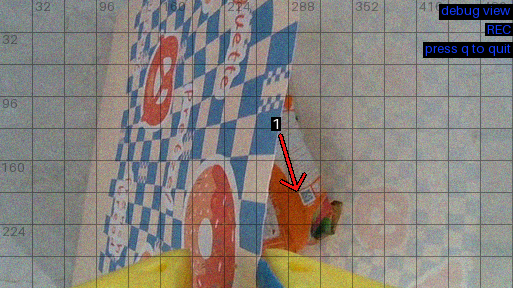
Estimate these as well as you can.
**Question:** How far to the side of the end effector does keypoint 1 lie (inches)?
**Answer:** About 2 in right.

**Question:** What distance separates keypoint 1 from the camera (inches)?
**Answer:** Roughly 11 in from the viewpoint.

